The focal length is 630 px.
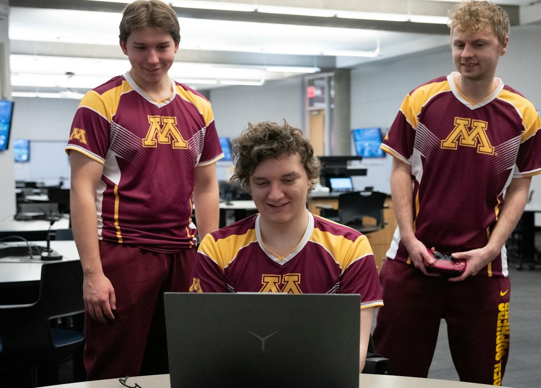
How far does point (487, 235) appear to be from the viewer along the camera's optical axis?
82.1 inches

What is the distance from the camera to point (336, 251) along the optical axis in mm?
1626

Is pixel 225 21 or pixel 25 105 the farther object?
pixel 25 105

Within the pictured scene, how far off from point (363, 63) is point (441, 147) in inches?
487

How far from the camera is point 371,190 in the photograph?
25.5 ft

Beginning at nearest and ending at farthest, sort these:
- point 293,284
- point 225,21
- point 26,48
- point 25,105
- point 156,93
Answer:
point 293,284
point 156,93
point 225,21
point 26,48
point 25,105

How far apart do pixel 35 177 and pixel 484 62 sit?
19074 mm

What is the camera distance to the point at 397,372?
7.04ft

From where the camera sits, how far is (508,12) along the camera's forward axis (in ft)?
32.5

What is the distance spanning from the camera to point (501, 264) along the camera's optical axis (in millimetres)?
2105

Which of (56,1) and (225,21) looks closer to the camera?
(56,1)

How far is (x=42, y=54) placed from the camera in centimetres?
1243

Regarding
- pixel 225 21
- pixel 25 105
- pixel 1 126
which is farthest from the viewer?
pixel 25 105

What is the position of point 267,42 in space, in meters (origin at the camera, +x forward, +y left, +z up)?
(12.58, 0.07, 3.01)

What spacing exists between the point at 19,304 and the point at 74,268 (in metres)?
0.47

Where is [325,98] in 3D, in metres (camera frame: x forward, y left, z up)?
(15.27, -1.33, 2.31)

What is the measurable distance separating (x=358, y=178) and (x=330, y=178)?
6.84 meters

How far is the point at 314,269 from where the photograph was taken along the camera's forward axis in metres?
1.61

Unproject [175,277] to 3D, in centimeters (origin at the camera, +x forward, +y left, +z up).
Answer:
(204, 31, -27)

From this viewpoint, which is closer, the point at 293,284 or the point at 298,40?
the point at 293,284

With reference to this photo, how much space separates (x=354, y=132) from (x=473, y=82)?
40.3 feet

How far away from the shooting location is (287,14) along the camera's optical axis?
9.04m

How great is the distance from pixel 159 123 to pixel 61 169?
1878 cm
